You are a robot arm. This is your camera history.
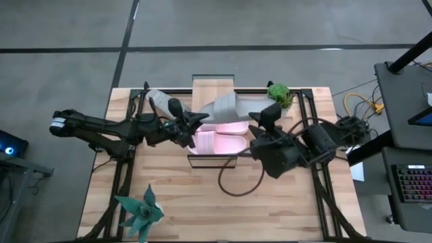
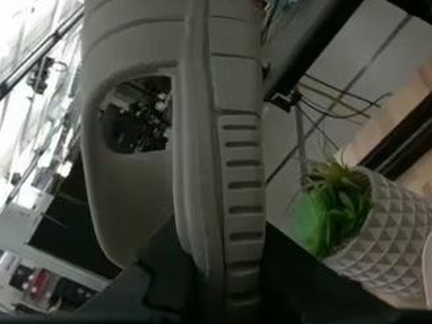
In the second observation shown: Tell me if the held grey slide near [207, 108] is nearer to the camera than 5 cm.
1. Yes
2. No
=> 2. No
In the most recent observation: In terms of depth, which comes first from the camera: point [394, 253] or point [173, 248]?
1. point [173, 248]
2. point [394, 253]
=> 1. point [173, 248]
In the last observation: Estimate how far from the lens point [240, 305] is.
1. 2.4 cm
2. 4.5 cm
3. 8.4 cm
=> 3. 8.4 cm
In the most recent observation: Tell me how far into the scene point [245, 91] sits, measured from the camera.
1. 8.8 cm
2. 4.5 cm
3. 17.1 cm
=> 1. 8.8 cm
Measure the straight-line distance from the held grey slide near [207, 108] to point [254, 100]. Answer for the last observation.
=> 1.0 cm.
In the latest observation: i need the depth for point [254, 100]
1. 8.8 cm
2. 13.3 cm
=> 1. 8.8 cm
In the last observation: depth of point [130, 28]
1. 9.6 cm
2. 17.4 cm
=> 1. 9.6 cm
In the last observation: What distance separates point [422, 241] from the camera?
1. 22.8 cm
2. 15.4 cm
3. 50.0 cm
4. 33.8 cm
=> 3. 50.0 cm
